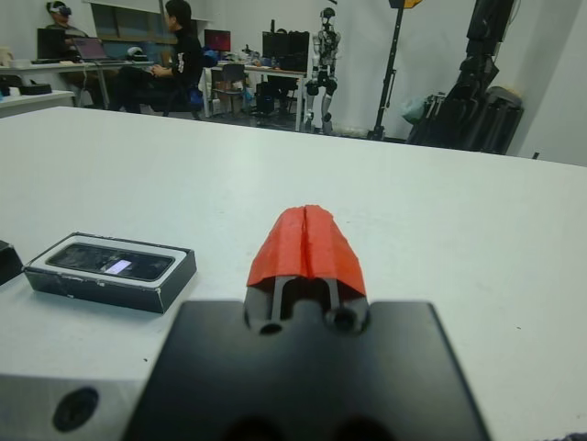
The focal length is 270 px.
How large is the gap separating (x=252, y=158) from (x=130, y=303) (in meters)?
0.34

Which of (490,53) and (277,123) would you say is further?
(277,123)

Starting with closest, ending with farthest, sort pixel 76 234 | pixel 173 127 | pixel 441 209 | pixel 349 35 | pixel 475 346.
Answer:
pixel 475 346 < pixel 76 234 < pixel 441 209 < pixel 173 127 < pixel 349 35

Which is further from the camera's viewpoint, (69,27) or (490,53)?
(69,27)

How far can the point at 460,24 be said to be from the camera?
2.75 m

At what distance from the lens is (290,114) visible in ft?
11.28

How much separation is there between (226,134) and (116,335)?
500 mm

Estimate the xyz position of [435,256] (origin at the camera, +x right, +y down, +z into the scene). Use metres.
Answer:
(0.132, 0.019, 0.272)

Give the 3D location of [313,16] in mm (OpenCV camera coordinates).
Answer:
(127, -2594, 3197)

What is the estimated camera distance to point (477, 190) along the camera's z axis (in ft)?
1.39

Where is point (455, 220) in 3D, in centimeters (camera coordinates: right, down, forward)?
(18.9, -2.2, 33.7)

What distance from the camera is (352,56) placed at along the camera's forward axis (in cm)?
308.8

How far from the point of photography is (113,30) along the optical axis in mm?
2889

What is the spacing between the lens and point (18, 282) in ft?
0.66

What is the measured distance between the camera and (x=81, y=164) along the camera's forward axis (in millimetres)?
397

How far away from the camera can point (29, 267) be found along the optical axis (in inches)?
7.33

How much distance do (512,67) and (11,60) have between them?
4.37 metres

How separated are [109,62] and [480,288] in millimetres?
3388

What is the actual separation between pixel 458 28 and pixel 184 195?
3654mm

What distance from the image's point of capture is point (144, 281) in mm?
184

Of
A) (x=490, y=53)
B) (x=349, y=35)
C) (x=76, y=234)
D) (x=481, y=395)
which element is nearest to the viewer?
(x=481, y=395)

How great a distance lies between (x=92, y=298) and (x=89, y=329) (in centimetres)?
2.5

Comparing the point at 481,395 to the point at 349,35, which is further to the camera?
the point at 349,35
